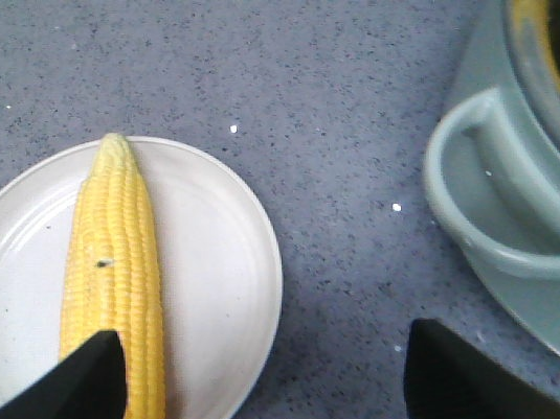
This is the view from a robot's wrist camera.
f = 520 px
Prompt: would 10 cm of forward travel leave the gripper short of the pot at pixel x=519, y=169
(A) No
(B) Yes
Response: A

Prompt: How far forward along the gripper's pointing direction does the cream plate at pixel x=2, y=276 sit relative to the gripper's fingertips?
(A) 18.2 cm
(B) 12.8 cm
Response: A

Prompt: Give me the side offset to the cream plate at pixel x=2, y=276, measured from the fingertips.
(A) left by 15.2 cm
(B) right by 15.2 cm
Response: A

Prompt: To center the pot at pixel x=519, y=169 on the gripper's axis, what sideways and vertical motion is required?
(A) left by 8.7 cm, up by 2.6 cm
(B) right by 8.7 cm, up by 2.6 cm
(C) right by 8.7 cm, down by 2.6 cm
(D) left by 8.7 cm, down by 2.6 cm
Response: B

